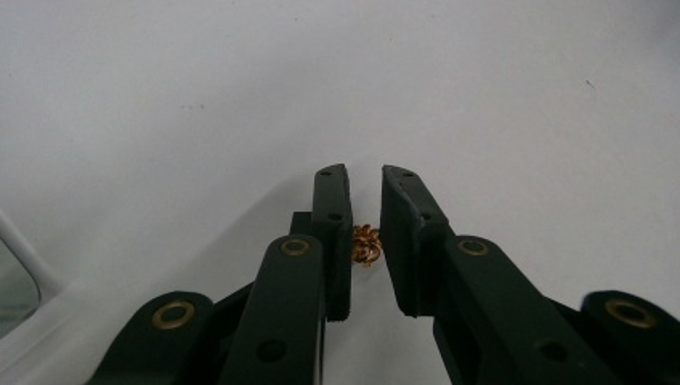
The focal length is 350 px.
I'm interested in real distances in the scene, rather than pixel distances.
<question>Give an estimate of the distance between point (570, 124) and point (626, 121).</question>
<answer>3 centimetres.</answer>
<question>Report the depth value at point (584, 289).</question>
<answer>13 centimetres.</answer>
<question>How much distance separates the camera from point (52, 121)?</question>
<answer>11 centimetres.</answer>
<question>Can you see whether point (360, 263) or point (286, 61) is farther from the camera?</question>
<answer>Point (286, 61).</answer>
